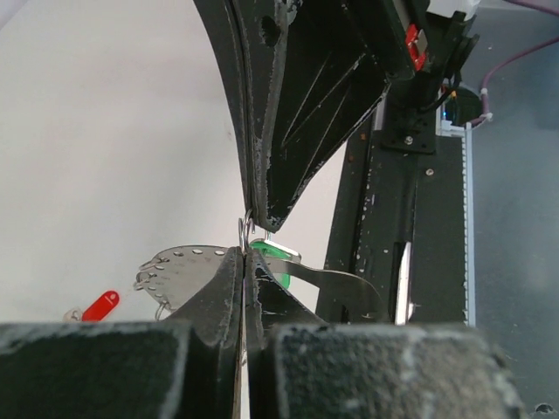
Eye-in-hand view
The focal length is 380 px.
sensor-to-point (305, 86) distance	14.8cm
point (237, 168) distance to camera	51.9cm
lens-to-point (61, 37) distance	68.2cm
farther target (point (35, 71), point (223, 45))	point (35, 71)
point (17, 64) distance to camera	64.3cm
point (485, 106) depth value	56.1cm
